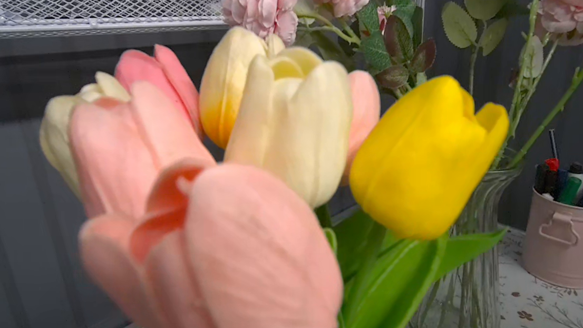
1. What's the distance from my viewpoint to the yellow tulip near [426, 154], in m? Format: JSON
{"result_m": 0.095}
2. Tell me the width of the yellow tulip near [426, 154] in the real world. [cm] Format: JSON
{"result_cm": 3.2}
